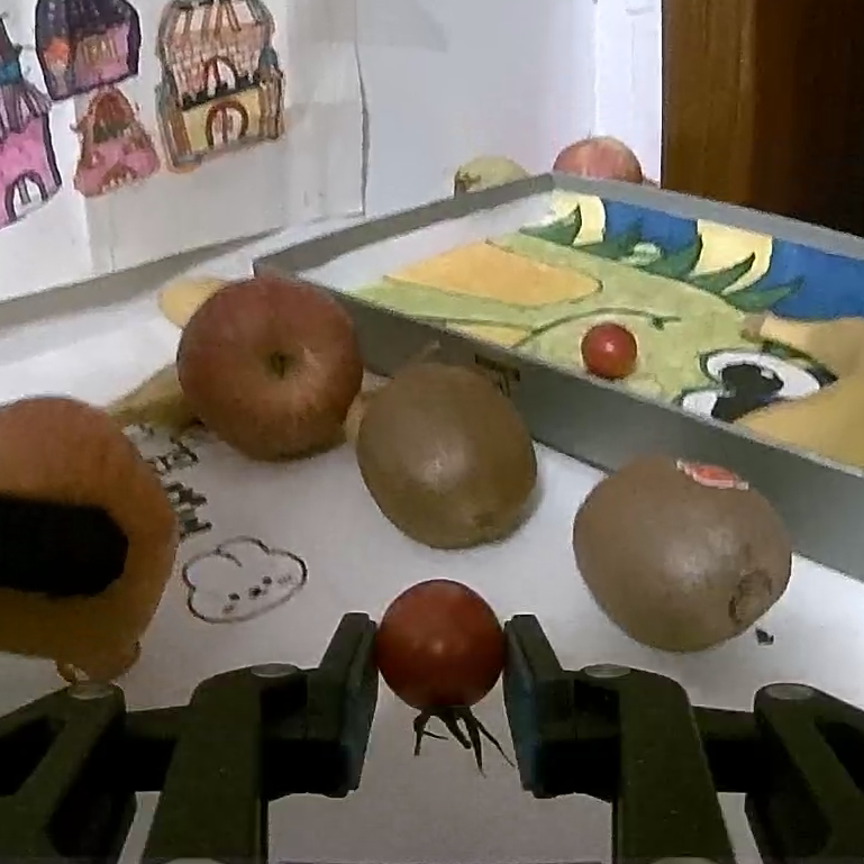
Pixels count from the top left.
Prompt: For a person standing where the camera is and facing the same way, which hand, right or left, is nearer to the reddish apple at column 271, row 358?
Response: left

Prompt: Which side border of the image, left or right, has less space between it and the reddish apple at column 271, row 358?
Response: left

